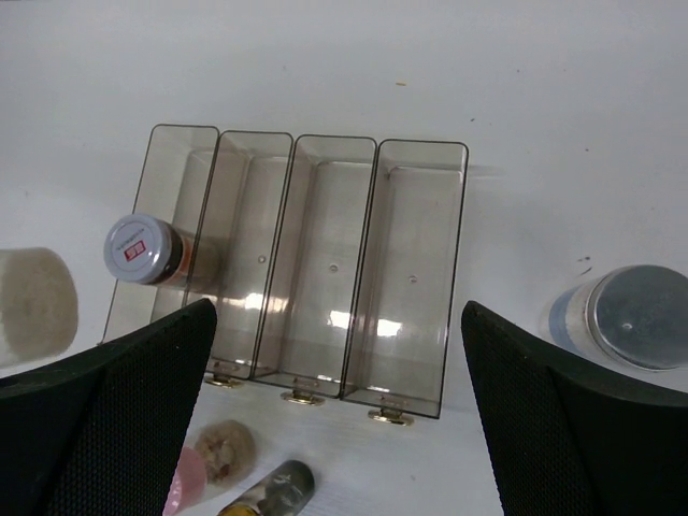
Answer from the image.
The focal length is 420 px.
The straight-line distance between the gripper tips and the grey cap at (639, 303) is 7.0 in.
